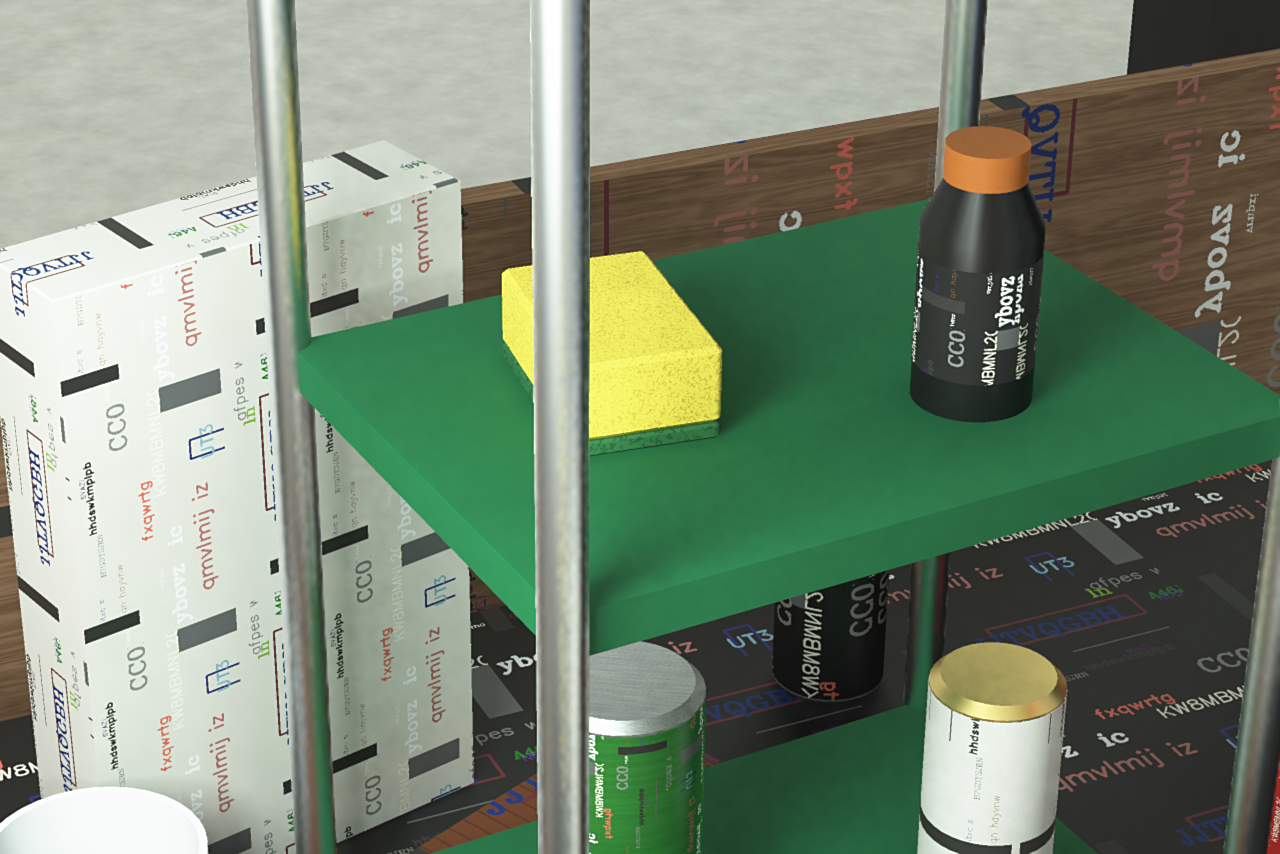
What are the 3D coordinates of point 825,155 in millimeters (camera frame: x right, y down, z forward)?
(104, -152, 1633)

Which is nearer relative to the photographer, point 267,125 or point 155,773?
point 267,125

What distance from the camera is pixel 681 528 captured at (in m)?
0.98

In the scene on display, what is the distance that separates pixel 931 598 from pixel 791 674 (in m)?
0.09

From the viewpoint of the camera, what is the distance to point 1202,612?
145.1cm

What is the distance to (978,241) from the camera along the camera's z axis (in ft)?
3.32

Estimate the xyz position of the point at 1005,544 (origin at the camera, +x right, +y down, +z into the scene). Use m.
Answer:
(0.189, 0.061, 1.509)

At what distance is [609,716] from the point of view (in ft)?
3.65

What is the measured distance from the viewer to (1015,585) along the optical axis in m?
1.47

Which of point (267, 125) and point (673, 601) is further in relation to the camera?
point (267, 125)

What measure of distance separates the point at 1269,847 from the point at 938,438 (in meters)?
0.32

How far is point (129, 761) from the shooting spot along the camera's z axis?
118.0cm

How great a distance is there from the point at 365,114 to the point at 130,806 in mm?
3060

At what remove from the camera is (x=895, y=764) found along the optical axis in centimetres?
130.1

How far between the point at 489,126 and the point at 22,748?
9.329 feet

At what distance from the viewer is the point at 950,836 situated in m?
1.13

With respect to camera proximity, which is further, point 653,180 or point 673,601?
point 653,180

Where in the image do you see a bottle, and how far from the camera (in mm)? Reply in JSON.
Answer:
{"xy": [978, 281], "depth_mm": 1019}
